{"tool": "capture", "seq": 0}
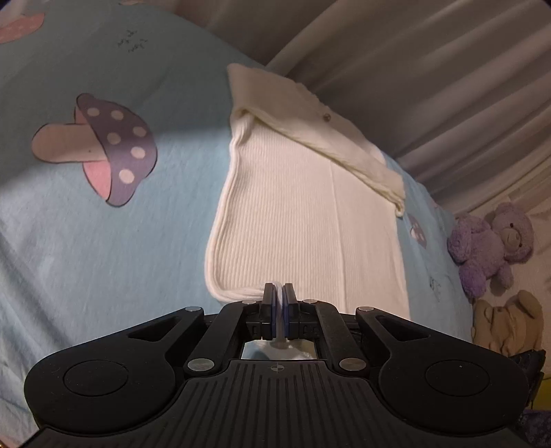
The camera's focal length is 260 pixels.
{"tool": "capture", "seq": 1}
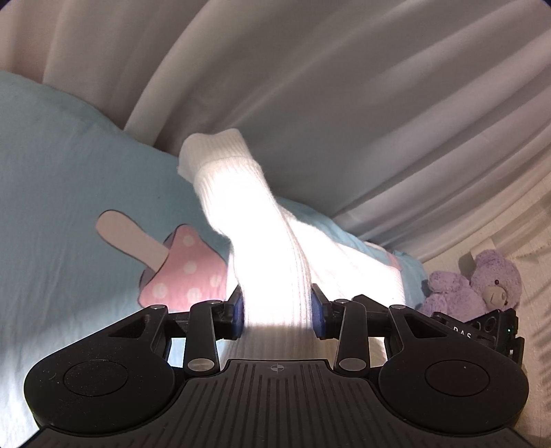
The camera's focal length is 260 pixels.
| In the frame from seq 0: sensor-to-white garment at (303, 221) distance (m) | 0.305 |
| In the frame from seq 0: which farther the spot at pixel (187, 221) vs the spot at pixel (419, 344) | spot at pixel (187, 221) |
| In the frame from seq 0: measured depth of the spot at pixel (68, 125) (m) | 0.183 |
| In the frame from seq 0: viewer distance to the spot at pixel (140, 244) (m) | 0.188 |
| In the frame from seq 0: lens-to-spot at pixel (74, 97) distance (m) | 0.198 |
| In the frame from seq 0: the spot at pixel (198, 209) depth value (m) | 0.236 |
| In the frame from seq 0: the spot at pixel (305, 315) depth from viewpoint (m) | 0.105 |
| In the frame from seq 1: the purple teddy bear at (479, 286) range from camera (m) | 0.507 |
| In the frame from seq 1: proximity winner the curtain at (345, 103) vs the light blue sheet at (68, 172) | light blue sheet |
